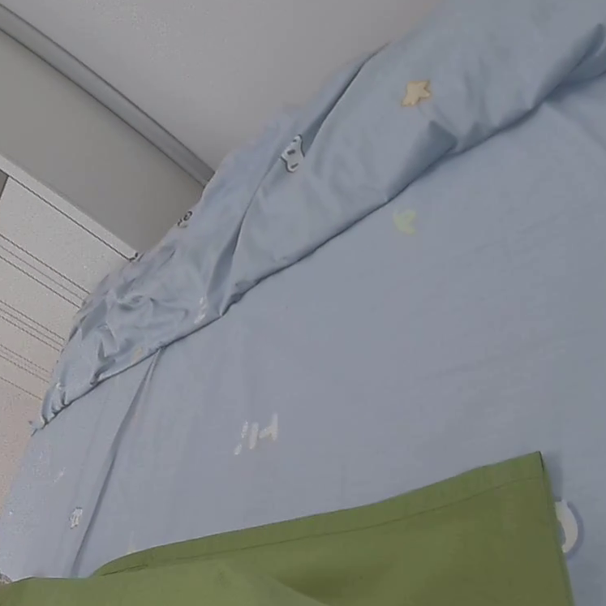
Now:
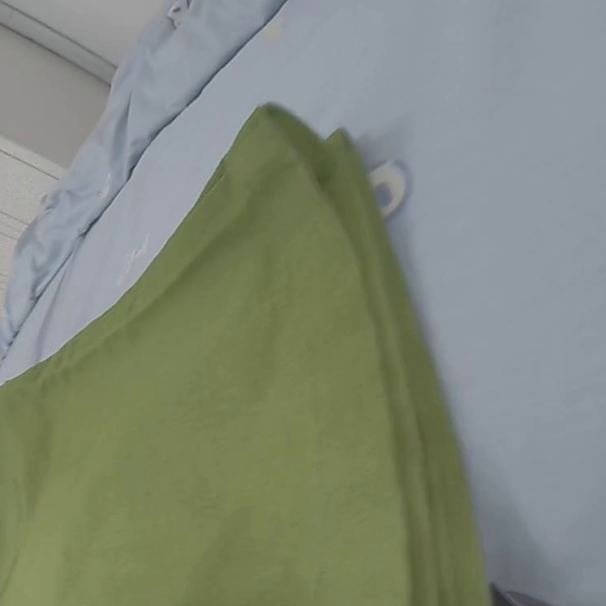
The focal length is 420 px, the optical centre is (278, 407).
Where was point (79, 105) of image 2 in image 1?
[154, 188]
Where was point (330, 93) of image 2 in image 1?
[498, 374]
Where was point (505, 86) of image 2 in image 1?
out of view
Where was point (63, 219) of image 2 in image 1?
[144, 322]
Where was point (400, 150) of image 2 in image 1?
[573, 493]
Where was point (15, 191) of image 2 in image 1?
[77, 259]
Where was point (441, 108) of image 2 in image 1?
out of view
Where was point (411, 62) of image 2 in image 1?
[583, 388]
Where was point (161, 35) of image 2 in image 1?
[274, 174]
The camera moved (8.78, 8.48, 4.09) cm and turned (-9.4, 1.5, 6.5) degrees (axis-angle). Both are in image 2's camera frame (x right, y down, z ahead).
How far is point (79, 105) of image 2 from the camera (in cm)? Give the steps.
Same point in image 1: (154, 188)
Lens distortion: too large to triangulate
Estimated depth ≈ 115.5 cm
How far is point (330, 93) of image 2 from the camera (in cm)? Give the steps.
Same point in image 1: (498, 374)
Lens distortion: too large to triangulate
Estimated depth ≈ 17.5 cm
